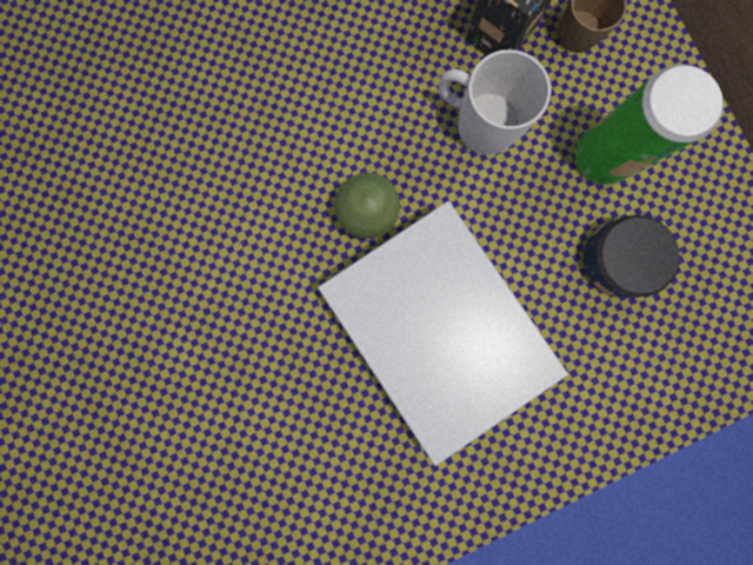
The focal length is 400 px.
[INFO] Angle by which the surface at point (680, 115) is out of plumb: 90°
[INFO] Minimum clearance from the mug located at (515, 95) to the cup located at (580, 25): 84 mm
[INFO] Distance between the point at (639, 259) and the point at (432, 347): 230 mm
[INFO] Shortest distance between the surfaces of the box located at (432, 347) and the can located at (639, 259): 93 mm
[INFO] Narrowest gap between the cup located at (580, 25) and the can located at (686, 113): 84 mm
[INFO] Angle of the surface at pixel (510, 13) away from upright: 0°
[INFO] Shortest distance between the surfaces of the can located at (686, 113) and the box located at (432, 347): 154 mm
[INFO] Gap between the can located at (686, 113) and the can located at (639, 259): 40 mm
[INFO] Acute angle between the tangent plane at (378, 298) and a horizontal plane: 0°
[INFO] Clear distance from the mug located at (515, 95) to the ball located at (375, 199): 97 mm
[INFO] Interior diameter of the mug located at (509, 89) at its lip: 72 mm
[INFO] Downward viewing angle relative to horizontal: 86°
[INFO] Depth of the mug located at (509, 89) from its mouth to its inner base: 68 mm
